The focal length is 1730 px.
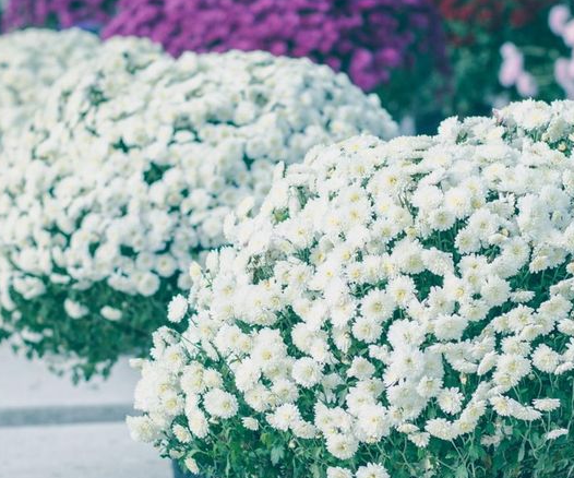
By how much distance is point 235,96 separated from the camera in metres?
4.35

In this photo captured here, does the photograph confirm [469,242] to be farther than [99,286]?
No

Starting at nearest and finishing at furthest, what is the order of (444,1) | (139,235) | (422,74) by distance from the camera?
(139,235)
(422,74)
(444,1)

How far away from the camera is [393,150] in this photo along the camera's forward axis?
3.00 meters

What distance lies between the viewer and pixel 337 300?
9.09 ft

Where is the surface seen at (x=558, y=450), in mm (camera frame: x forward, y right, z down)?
(2819, 446, 347)

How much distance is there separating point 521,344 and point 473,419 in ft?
0.47

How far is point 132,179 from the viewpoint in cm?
419

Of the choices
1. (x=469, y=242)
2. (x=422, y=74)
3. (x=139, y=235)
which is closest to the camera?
(x=469, y=242)

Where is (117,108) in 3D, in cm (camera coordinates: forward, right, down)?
(443, -43, -33)

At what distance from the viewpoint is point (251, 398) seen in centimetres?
283

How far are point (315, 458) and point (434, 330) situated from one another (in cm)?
31

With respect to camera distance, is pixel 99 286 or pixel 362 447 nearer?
pixel 362 447

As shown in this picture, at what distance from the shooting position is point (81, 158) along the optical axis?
4.35 m

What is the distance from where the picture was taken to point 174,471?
4.69m

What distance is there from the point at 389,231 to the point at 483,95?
6.15 metres

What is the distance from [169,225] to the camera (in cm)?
417

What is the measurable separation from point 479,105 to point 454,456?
6.28 meters

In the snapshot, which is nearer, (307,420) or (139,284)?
(307,420)

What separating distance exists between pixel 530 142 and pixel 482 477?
0.61 m

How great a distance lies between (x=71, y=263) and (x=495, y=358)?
5.68 ft

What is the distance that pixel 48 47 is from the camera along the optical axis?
5939 mm

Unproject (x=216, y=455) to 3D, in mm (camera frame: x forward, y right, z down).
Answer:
(2979, -121, 373)
